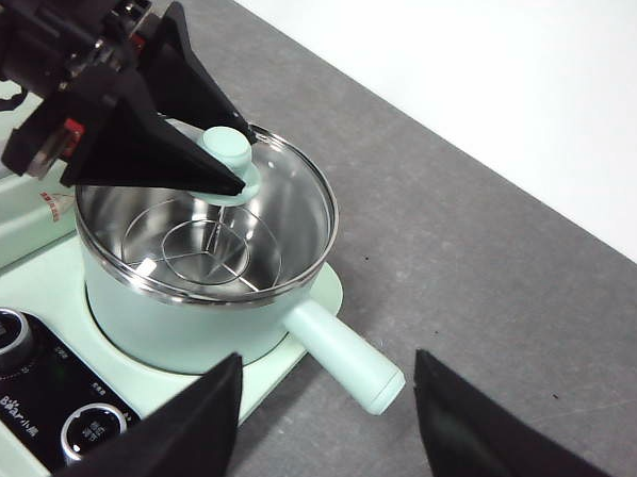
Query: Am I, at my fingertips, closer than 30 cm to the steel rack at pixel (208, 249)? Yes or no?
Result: yes
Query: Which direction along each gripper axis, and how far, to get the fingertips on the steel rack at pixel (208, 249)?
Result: 8.6 cm left, 5.0 cm down and 21.7 cm forward
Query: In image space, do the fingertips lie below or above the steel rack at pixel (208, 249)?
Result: below
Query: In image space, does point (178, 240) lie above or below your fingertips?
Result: above
